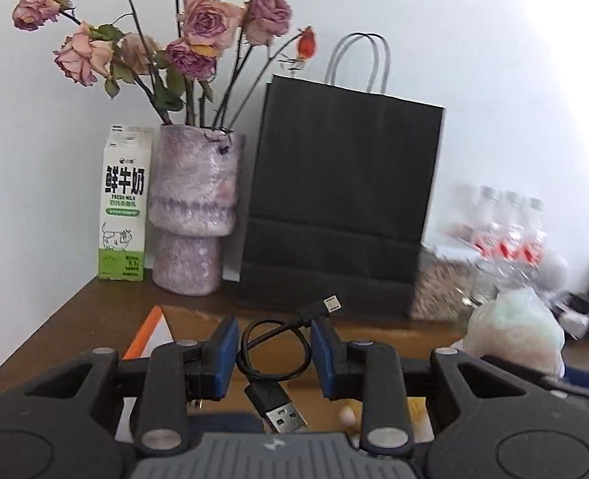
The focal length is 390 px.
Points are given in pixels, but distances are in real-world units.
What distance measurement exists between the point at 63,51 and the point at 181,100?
18.1 centimetres

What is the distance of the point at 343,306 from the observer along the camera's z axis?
0.570 m

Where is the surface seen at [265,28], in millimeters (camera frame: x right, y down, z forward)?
(-33, -251, 412)

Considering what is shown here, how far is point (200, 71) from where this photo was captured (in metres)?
0.419

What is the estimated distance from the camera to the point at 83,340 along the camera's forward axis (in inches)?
14.97

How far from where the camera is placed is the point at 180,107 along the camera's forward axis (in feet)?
1.579

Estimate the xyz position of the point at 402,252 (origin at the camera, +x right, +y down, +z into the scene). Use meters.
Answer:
(0.159, 0.019, 0.553)

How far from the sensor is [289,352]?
37.0 cm

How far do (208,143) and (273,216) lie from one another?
5.29 inches

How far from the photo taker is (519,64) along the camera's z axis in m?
0.604

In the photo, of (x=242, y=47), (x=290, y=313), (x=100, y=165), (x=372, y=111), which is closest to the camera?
(x=242, y=47)

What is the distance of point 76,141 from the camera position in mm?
592

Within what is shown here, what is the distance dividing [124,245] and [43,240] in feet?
0.783

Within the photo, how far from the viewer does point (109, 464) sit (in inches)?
1.91

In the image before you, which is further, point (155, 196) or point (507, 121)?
point (507, 121)

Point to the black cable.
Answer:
(273, 367)

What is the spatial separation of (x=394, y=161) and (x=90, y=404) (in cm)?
51.6

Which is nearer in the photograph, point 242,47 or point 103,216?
point 242,47
